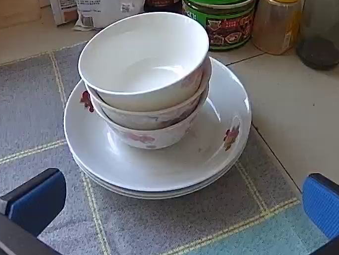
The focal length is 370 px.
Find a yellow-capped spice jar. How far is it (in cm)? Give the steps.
Position in the image: (280, 12)
Opposite edges: (256, 9), (300, 18)
Apparent span = √((300 − 256)² + (18 − 9)²) = 45 px
Actual span ≈ 5.6 cm
Distance = focal length × actual span / apparent span = 370 × 5.6 / 45 = 46.0 cm
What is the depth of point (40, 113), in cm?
40.6
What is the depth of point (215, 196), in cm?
33.1
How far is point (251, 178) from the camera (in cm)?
34.6
